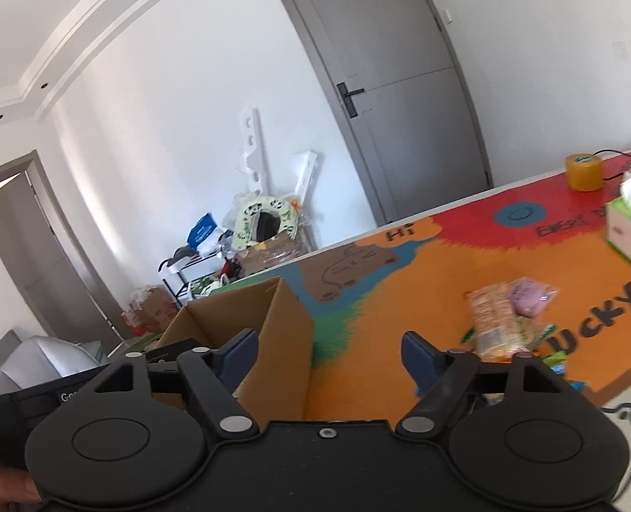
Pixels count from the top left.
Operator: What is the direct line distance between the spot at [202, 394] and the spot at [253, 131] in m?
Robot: The 3D distance between the spot at [202, 394] and the spot at [253, 131] comes to 1.92 metres.
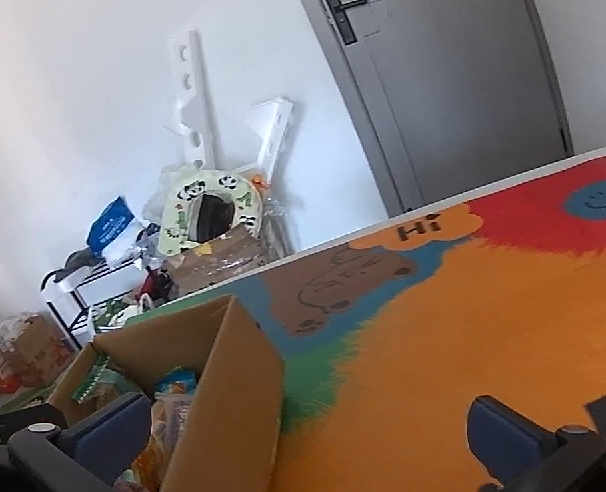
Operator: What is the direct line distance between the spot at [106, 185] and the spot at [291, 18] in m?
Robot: The 3D distance between the spot at [106, 185] and the spot at [291, 18] comes to 1.06 metres.
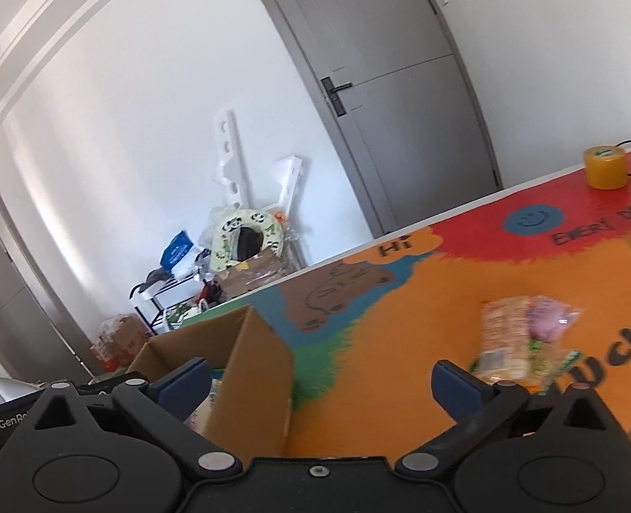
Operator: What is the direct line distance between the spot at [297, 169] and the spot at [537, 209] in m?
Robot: The 3D distance between the spot at [297, 169] and the spot at [537, 209] comes to 1.48 metres.
